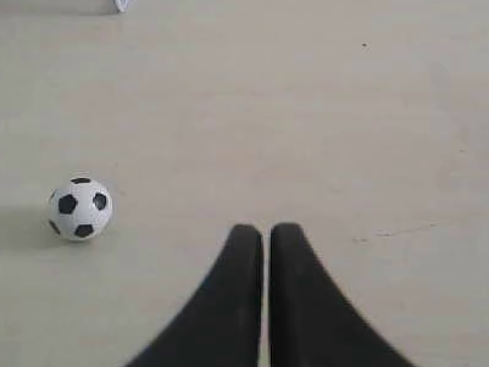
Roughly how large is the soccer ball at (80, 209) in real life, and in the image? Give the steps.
Actual span ~ 3.6 cm
Opposite edges: (80, 177), (80, 240)
Apparent span = 240 - 177 = 63 px
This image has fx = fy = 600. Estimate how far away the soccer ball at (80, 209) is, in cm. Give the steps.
Depth = focal length * actual span / apparent span = 600 * 3.6 / 63 = 34.3 cm
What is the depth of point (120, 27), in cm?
57.1
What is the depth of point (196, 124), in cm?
44.3
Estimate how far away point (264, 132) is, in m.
0.434
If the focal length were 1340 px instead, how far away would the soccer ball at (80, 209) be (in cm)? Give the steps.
Depth = focal length * actual span / apparent span = 1340 * 3.6 / 63 = 76.6 cm
